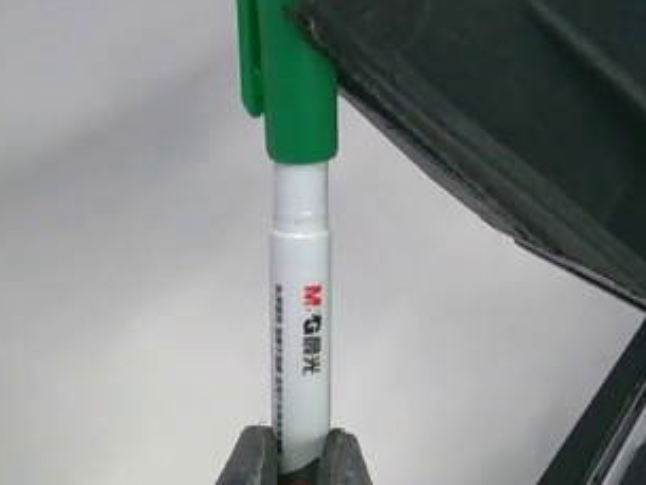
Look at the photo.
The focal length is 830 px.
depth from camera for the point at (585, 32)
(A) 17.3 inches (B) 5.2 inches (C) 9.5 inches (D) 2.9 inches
B
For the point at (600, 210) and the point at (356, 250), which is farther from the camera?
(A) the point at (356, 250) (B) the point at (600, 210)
A
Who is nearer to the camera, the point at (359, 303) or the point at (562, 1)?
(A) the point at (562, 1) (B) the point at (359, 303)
A
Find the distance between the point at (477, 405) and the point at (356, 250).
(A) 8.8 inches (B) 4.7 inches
B
